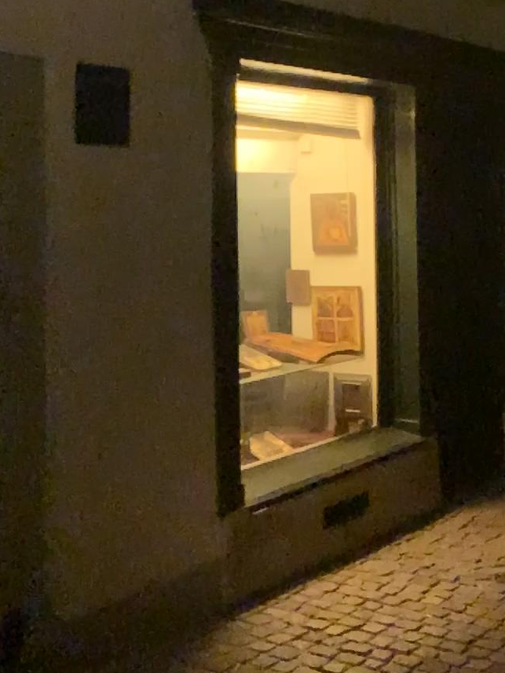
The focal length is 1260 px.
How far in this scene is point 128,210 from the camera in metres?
4.65

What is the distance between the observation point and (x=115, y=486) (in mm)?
4697

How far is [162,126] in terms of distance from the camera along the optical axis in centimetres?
475

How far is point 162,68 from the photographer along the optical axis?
4.71 meters

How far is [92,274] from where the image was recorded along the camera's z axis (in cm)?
451

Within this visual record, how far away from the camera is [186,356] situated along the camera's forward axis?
193 inches

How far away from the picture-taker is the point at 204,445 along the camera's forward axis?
4.96 metres
